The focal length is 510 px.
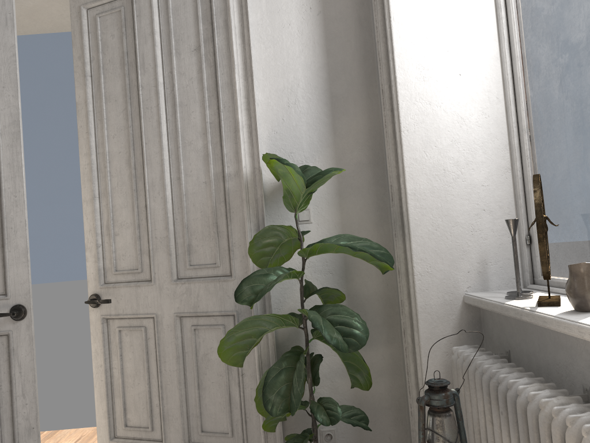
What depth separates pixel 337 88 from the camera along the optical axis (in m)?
2.55

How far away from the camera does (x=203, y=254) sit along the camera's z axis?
264 centimetres

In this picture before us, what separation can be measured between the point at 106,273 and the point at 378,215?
1.55 meters

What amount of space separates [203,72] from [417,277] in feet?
4.90

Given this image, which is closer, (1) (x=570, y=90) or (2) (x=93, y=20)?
(1) (x=570, y=90)

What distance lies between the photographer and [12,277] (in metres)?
2.51

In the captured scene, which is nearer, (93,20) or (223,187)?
(223,187)

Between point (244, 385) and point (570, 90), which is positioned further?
point (244, 385)

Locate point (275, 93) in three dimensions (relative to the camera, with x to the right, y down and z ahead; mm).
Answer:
(-96, -661, 2547)

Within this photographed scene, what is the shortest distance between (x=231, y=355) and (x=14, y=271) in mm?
1170

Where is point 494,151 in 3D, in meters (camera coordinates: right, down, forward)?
(0.85, -0.31, 2.18)

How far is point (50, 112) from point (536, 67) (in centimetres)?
4273

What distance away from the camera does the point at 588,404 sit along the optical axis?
1249 millimetres

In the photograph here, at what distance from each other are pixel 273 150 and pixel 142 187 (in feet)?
2.58

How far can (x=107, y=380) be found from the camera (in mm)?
2849

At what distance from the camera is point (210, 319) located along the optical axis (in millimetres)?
2618

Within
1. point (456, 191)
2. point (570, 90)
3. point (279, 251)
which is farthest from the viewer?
point (279, 251)

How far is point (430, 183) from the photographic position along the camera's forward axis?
217cm

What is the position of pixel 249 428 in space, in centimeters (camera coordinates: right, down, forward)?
(-22, 99, 251)

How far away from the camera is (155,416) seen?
2743 mm

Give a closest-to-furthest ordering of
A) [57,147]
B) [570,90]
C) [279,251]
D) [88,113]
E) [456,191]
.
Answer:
[570,90] → [456,191] → [279,251] → [88,113] → [57,147]

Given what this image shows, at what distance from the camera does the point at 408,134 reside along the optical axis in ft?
7.14

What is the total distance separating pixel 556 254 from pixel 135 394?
2212 mm
